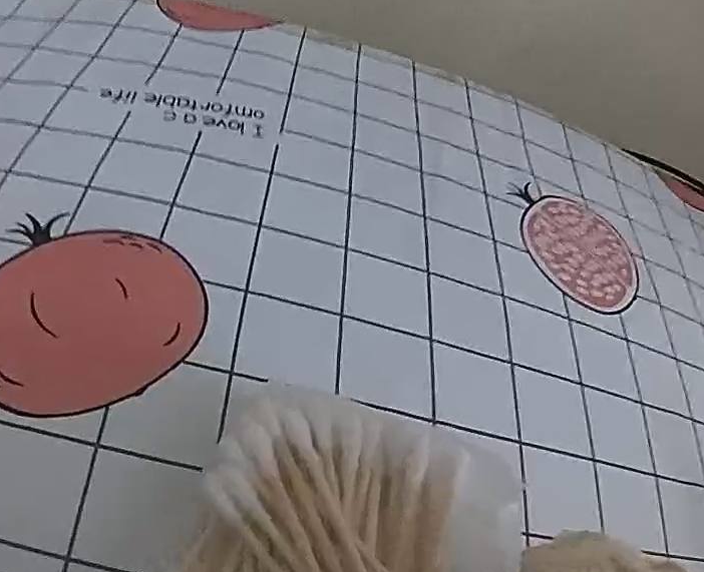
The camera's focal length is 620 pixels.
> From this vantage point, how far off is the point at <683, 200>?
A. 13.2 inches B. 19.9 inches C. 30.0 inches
A. 13.2 inches
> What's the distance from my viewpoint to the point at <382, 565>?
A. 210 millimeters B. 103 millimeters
B. 103 millimeters
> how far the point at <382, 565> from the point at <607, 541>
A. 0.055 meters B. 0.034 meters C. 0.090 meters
A. 0.055 meters
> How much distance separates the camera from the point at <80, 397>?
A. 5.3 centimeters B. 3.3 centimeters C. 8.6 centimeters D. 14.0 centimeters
D. 14.0 centimeters
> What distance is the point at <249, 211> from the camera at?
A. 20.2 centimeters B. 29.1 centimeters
A. 20.2 centimeters
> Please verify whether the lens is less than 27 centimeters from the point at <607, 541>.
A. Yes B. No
A. Yes
